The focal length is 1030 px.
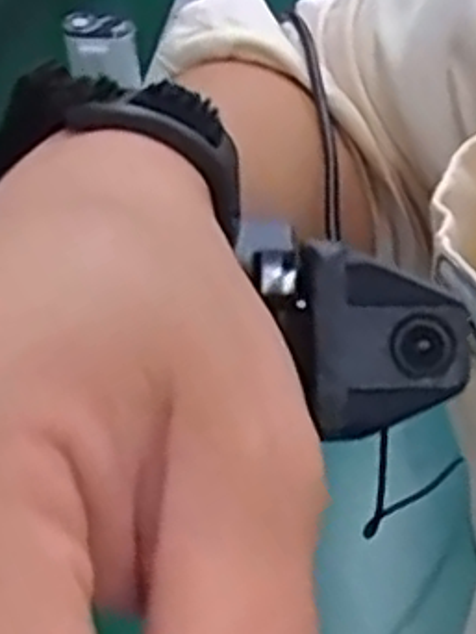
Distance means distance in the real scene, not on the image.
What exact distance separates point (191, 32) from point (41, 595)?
0.242 metres

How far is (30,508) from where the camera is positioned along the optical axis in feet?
0.336

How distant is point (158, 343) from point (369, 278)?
0.064 meters

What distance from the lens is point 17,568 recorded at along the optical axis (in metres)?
0.100

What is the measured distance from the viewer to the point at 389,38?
285mm

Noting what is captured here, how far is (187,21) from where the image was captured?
0.320 m

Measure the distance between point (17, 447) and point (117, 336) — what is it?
20mm

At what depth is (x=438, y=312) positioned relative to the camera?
17.7cm

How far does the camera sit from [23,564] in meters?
0.100

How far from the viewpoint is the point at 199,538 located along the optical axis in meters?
0.121

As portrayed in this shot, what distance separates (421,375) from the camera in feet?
0.585

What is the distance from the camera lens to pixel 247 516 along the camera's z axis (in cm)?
12.3

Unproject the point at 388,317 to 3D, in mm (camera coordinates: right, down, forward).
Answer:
(26, 0, 177)

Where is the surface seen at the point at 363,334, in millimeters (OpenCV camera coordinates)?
(22, 3, 177)

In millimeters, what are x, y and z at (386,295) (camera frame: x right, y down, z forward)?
(26, -4, 178)
